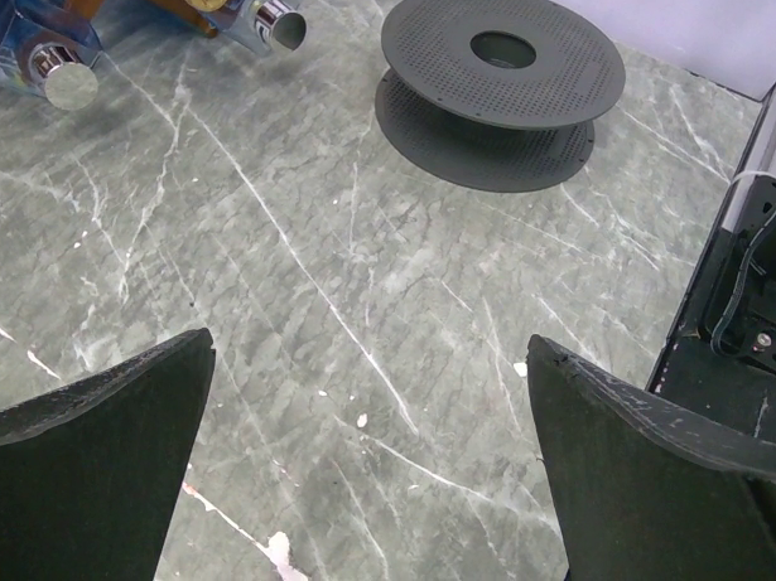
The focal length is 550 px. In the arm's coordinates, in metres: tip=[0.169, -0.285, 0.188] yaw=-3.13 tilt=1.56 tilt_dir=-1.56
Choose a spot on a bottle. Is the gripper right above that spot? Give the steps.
Bottle: pixel (33, 46)
Spot straight below the gripper: (343, 518)
Error right in the picture ≈ -0.221 m
Error up in the picture ≈ 0.256 m
Picture right, in the arm's axes = (cos(yaw), sin(yaw)) = (cos(-3.13), sin(-3.13)) = (-1.000, -0.012)
Picture up, in the arm's axes = (-sin(yaw), cos(yaw)) = (0.012, -1.000)
Move = error right * picture right + error up * picture up = -0.221 * (-1.000, -0.012) + 0.256 * (0.012, -1.000) = (0.224, -0.253) m
Target = tip + move = (0.169, -0.285) + (0.224, -0.253) = (0.393, -0.538) m
Distance to move = sqrt(0.224^2 + (-0.253)^2) = 0.338 m
Lined up (within 0.02 m)? 0.338 >= 0.02, so no
